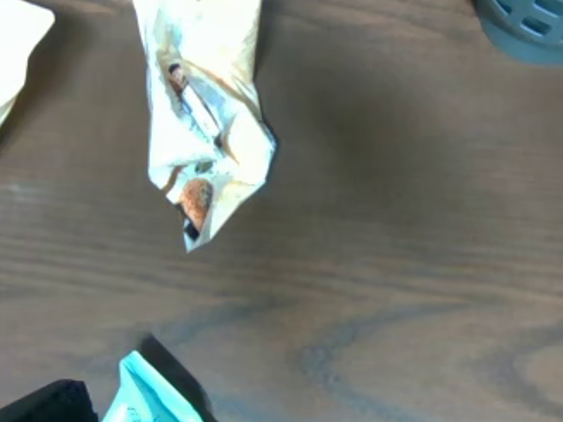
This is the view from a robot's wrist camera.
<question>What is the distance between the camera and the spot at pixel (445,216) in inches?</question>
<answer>13.3 inches</answer>
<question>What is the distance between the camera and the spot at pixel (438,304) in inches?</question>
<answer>12.7 inches</answer>
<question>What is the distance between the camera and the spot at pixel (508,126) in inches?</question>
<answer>13.9 inches</answer>
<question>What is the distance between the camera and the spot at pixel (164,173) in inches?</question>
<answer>12.3 inches</answer>
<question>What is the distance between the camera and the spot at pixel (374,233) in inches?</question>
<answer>13.2 inches</answer>
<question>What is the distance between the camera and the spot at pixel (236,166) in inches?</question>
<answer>12.6 inches</answer>
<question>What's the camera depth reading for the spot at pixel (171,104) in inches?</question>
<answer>11.7 inches</answer>
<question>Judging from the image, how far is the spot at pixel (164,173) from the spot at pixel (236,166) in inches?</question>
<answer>1.5 inches</answer>
